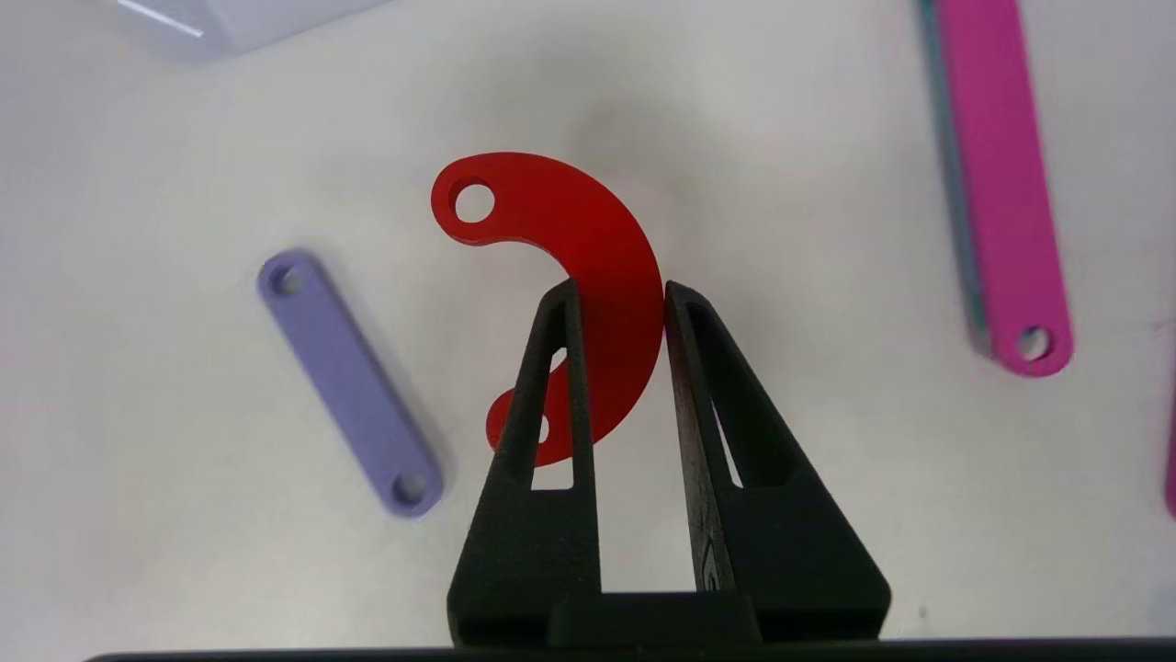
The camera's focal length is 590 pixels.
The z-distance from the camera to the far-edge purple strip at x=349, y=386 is 7.0 in.
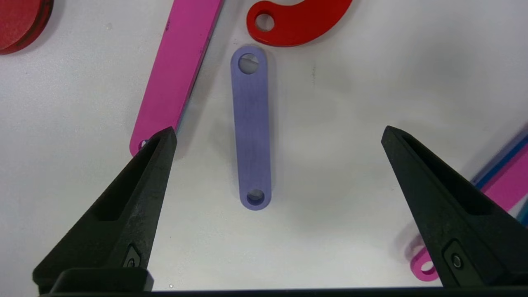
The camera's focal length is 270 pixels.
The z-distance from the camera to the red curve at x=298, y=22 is 5.1 in.
